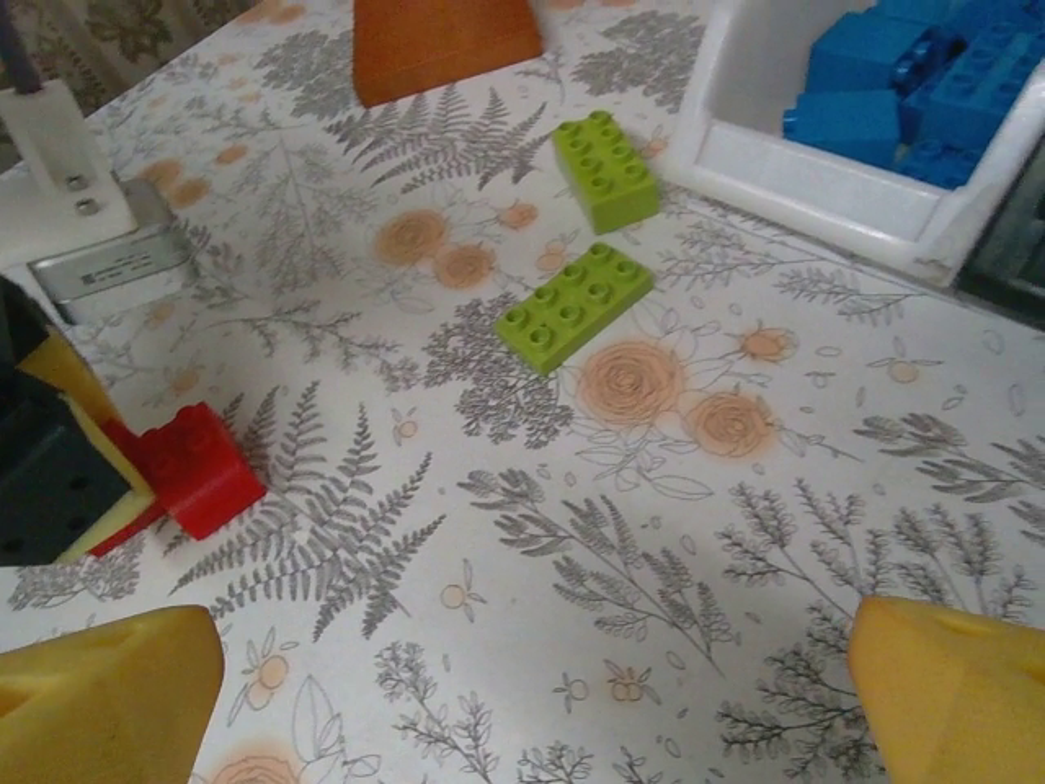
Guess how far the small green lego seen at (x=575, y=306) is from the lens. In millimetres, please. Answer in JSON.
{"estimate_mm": 260}

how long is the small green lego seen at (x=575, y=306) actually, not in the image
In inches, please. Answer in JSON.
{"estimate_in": 2.5}

